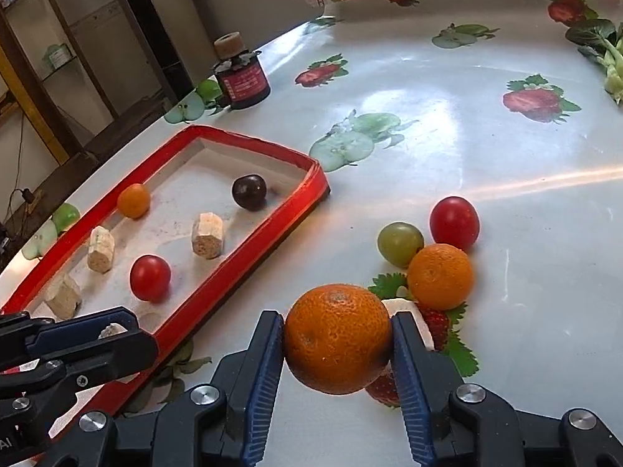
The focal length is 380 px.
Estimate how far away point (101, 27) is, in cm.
168.0
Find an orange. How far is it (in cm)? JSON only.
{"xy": [338, 338], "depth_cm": 10.6}
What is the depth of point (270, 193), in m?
0.311
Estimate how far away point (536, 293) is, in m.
0.190
